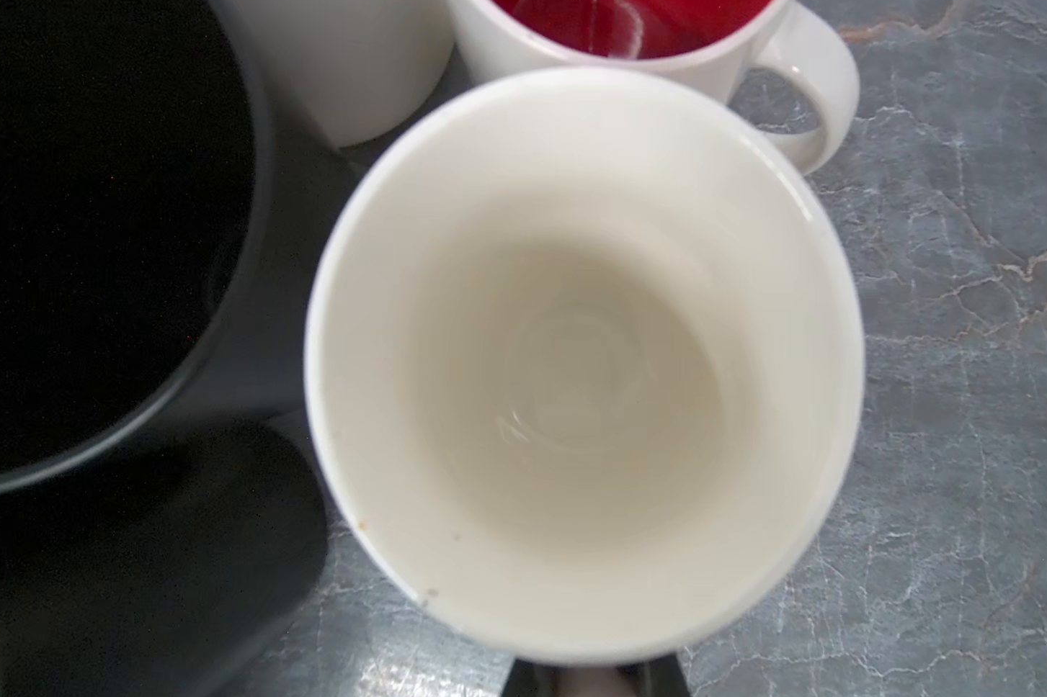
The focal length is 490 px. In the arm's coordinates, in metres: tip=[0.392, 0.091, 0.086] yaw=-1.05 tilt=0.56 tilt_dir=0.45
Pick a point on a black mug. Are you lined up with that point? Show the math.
Black mug: pixel (85, 598)
Going straight down, the gripper lands at: (588, 637)
Error right in the image ≈ -0.087 m
Error up in the image ≈ 0.011 m
Image right, in the arm's axes = (cos(yaw), sin(yaw)) = (cos(-1.05), sin(-1.05)) = (0.498, -0.867)
Image up, in the arm's axes = (-sin(yaw), cos(yaw)) = (0.867, 0.498)
Move = error right * image right + error up * image up = -0.087 * (0.498, -0.867) + 0.011 * (0.867, 0.498) = (-0.034, 0.081) m
Goal = tip + move = (0.392, 0.091) + (-0.034, 0.081) = (0.358, 0.172) m
Length of the move = sqrt((-0.034)^2 + 0.081^2) = 0.088 m
Lined up (within 0.02 m)? 0.088 >= 0.02, so no
